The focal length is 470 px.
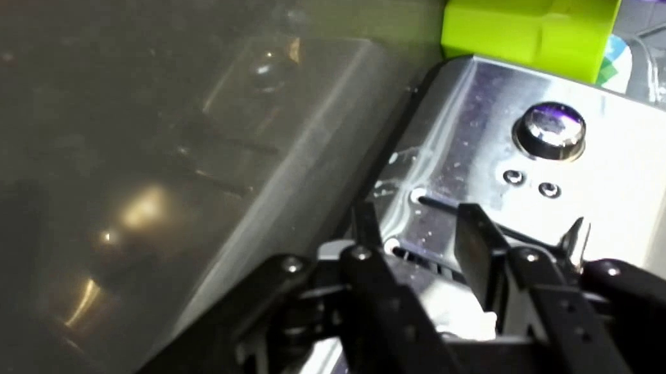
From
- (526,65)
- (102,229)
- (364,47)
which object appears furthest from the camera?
(526,65)

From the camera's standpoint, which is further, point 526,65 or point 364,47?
point 526,65

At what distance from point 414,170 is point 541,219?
0.075m

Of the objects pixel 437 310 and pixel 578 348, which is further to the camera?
pixel 437 310

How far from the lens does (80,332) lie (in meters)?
0.154

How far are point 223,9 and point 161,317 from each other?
0.391 feet

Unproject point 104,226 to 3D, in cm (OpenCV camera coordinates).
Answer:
(-7.2, 1.3, 15.0)

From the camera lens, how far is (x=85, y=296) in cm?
15.2

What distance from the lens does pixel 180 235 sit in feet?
0.595

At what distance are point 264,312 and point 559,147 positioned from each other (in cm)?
21.9

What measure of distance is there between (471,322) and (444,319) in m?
0.013

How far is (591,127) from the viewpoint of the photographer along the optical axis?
27.7 centimetres

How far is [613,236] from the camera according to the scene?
0.243 m

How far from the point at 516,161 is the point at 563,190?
3.0 cm

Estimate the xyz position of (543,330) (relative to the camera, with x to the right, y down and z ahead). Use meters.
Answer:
(0.041, 0.028, 0.091)

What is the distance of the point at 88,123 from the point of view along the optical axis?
135 millimetres

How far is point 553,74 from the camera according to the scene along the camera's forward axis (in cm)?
30.3

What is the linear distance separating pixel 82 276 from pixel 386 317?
105 millimetres

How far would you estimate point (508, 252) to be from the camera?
0.131 metres

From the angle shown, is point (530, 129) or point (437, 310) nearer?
point (437, 310)

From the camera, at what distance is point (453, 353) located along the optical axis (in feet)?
0.285

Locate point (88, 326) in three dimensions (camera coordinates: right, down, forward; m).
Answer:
(-0.081, 0.046, 0.157)

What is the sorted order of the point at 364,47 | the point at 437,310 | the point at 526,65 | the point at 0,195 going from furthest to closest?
the point at 526,65 > the point at 364,47 > the point at 437,310 > the point at 0,195
